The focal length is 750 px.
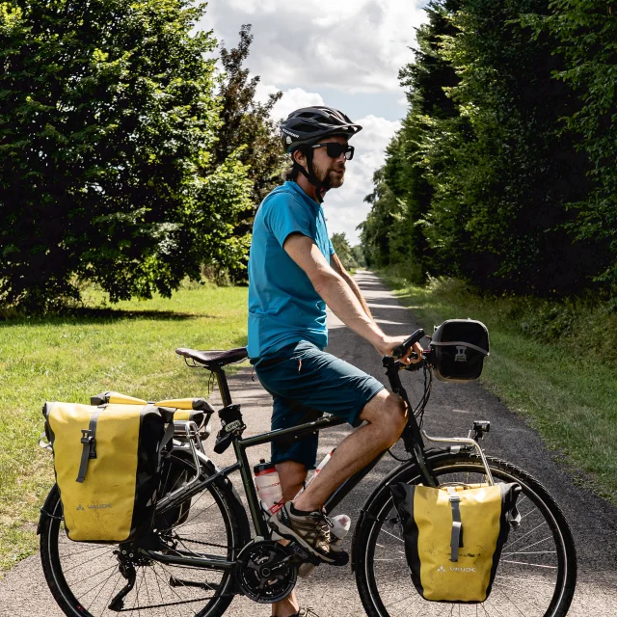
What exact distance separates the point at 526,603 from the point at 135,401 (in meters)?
1.97

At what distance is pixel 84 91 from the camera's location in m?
19.7

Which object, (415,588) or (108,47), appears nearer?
(415,588)

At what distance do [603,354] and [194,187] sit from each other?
1336 centimetres

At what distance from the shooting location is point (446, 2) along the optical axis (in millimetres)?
32656

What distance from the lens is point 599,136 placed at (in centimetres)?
1312

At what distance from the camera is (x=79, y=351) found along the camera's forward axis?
12648 mm

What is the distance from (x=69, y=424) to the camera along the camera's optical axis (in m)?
3.10

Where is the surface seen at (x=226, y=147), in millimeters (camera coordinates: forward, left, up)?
(33094, 3637, 7083)

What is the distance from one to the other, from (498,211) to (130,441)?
16271 millimetres

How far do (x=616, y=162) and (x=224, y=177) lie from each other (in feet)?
42.9

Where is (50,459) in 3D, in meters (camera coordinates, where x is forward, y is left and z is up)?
(6.14, 2.11, -1.24)

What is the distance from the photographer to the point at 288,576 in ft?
10.7

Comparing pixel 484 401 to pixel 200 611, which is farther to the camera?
pixel 484 401

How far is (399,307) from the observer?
85.6 ft

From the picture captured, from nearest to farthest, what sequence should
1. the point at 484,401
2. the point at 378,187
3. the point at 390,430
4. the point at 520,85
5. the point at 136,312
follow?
the point at 390,430 → the point at 484,401 → the point at 520,85 → the point at 136,312 → the point at 378,187

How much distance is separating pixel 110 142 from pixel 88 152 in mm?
667

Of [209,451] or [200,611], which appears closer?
[200,611]

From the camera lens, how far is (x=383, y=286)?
46188 millimetres

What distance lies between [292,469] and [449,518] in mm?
781

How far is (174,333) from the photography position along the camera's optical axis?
1608cm

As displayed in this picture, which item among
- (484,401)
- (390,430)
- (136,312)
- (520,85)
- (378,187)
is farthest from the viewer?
(378,187)

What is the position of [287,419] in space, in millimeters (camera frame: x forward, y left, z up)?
(3389, 94, -503)
